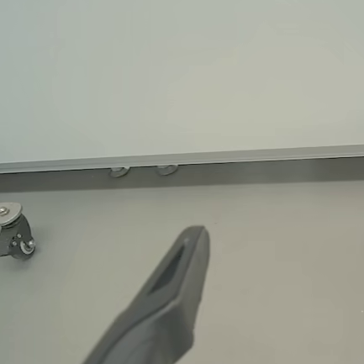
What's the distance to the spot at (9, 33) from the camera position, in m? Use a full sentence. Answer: In this image, the depth of the spot at (9, 33) is roughly 0.600 meters.
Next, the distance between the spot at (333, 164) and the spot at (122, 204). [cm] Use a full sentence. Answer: The spot at (333, 164) and the spot at (122, 204) sit about 35.4 centimeters from each other.
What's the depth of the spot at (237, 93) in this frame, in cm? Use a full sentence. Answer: The distance from the camera to the spot at (237, 93) is 54.8 centimeters.
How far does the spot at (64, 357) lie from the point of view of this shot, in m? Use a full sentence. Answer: In camera coordinates, the spot at (64, 357) has a depth of 0.521 meters.
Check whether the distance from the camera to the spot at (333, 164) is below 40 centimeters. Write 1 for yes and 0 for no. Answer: 0
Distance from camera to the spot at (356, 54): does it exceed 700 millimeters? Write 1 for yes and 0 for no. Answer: 0
